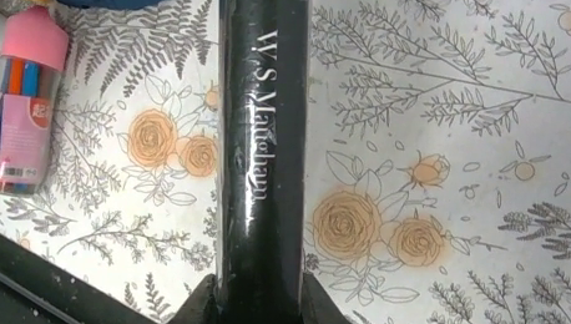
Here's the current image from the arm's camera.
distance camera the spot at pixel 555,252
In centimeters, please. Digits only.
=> 26.9
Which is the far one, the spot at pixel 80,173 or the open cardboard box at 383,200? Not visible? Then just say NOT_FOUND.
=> NOT_FOUND
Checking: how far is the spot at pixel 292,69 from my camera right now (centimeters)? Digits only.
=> 10.5
